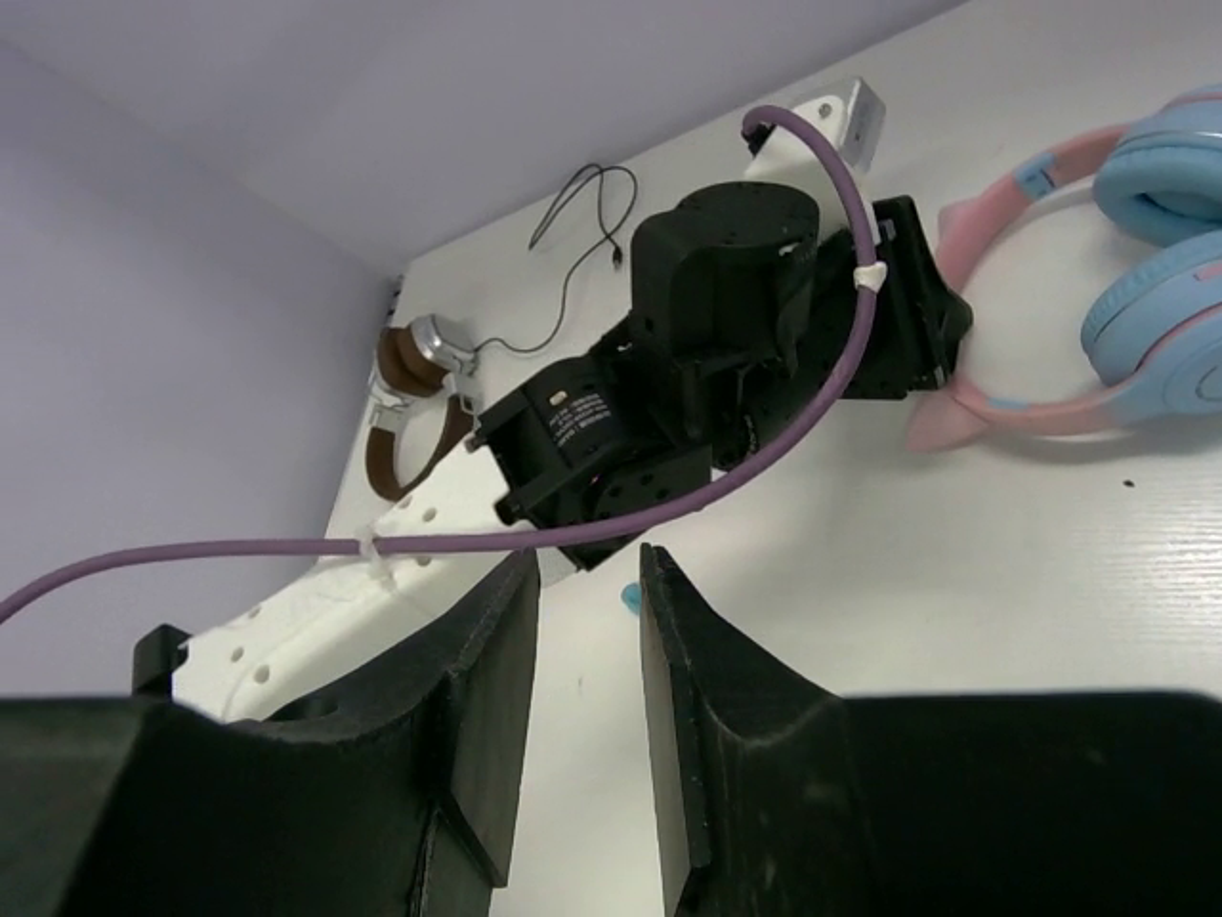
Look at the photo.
Prompt: Holding the camera still, in which sideways direction must the pink cat-ear headband be moved to be centred in the image?
Response: left

Prompt: Given a maximum jaw aperture of 0.6 inches, is the pink cat ear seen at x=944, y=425 narrow enough to be grasped between the jaws? Answer yes or no.
Response: no

Prompt: left or right: which way should the pink cat ear move to be centred horizontally in the shot?
Response: left

